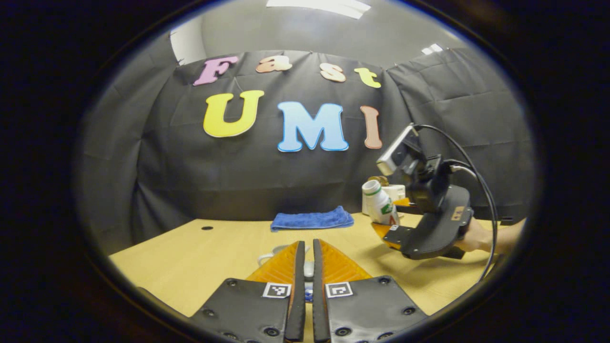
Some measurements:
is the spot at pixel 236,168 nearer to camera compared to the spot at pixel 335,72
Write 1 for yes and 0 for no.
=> 1
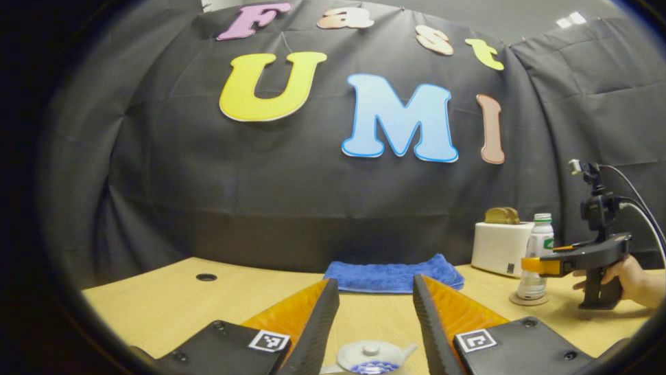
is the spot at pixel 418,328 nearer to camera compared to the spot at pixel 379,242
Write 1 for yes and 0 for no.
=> 1
